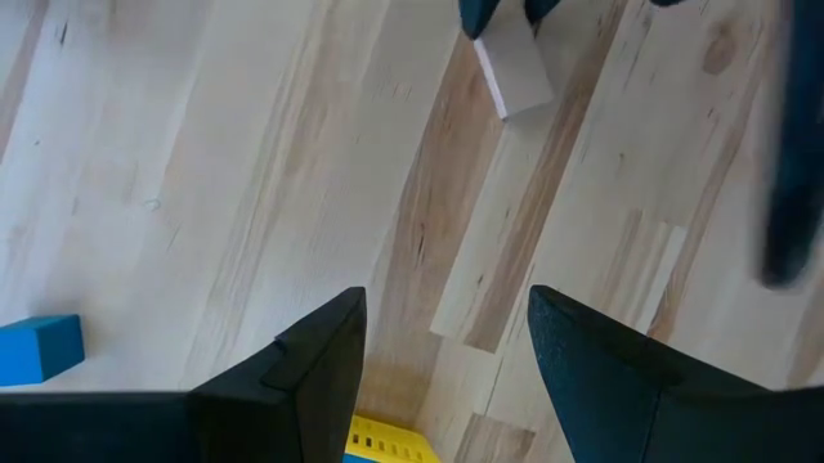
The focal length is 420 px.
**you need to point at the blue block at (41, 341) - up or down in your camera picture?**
Down

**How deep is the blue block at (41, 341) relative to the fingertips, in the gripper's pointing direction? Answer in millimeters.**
~92 millimetres

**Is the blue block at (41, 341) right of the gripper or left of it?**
Left

